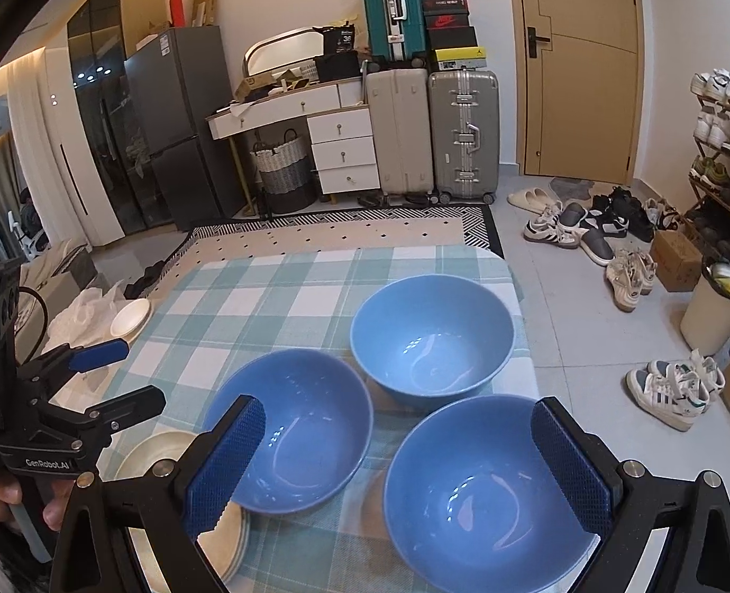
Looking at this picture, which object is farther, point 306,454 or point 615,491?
point 306,454

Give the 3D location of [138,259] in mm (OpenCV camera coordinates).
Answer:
(-1946, -327, 2278)

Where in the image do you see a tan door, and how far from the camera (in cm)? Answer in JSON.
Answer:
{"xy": [578, 65], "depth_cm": 152.2}

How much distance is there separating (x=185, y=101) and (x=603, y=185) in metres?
3.231

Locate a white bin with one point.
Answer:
(713, 309)

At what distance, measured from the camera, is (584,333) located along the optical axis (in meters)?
1.029

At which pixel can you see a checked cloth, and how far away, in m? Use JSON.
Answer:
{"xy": [276, 281], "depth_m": 0.667}

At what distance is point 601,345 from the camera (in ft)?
3.172

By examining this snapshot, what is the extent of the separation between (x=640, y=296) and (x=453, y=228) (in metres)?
1.056

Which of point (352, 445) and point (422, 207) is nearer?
point (352, 445)

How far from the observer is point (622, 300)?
3.414ft

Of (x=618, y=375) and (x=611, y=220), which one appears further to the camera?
(x=611, y=220)

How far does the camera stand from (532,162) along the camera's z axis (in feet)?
7.078

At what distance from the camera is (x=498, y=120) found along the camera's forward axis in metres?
1.544

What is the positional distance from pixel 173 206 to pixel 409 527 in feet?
9.182

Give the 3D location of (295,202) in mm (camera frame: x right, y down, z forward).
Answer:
(-505, -672, 2227)

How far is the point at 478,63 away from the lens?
1464 millimetres

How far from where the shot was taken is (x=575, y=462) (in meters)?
0.072

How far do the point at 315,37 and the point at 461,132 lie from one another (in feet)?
4.192

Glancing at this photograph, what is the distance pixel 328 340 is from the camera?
51.4 cm
